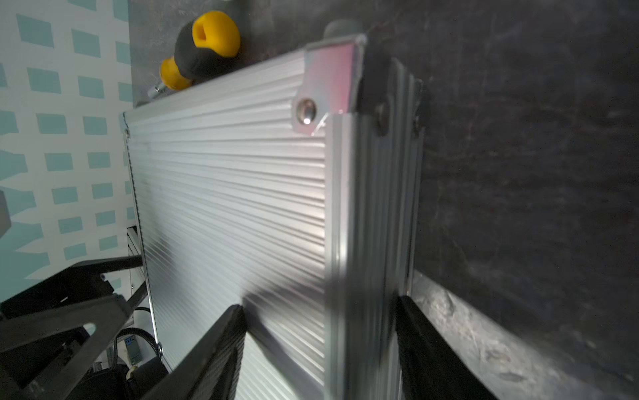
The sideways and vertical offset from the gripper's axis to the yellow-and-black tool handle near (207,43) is 2.9 in left and 4.1 in up.
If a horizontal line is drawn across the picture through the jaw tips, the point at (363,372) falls below it.
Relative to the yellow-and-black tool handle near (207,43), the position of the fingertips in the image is lower.
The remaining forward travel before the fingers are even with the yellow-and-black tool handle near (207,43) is 4.6 in.
